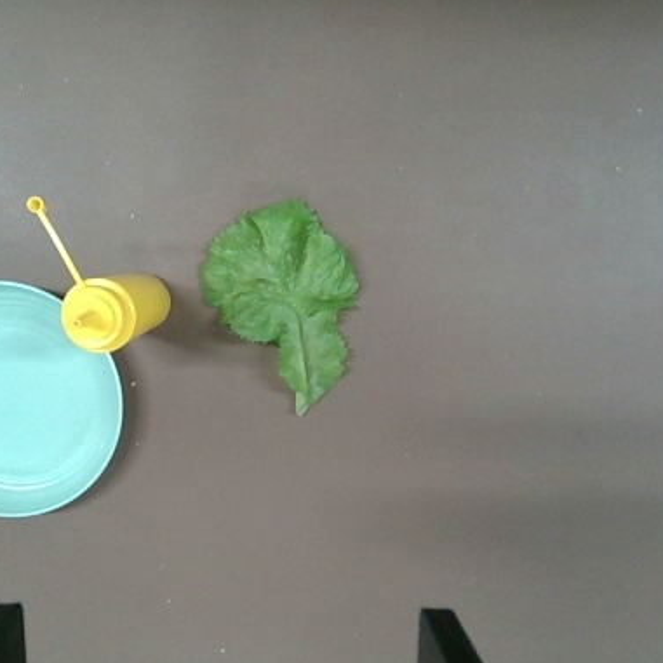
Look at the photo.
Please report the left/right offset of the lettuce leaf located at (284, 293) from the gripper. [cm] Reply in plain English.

It's 2.4 cm right.

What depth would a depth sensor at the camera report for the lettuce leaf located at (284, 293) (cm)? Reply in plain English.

It's roughly 54.3 cm from the lens.

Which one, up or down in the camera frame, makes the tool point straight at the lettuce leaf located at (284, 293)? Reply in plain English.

It's up.

